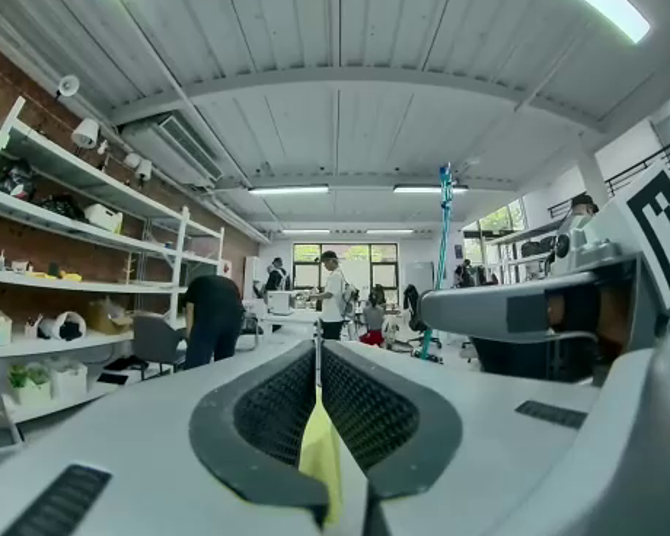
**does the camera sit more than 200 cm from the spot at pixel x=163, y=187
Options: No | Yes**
Yes

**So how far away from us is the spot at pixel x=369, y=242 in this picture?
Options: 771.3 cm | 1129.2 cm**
771.3 cm

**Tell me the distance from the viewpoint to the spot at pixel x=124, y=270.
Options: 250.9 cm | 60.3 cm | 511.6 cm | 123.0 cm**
250.9 cm

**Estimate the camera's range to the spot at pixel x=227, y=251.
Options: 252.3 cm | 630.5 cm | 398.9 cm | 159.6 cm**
630.5 cm

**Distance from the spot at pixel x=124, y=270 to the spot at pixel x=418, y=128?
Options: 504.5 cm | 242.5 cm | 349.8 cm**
504.5 cm

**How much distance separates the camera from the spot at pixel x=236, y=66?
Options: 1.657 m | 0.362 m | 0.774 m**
1.657 m

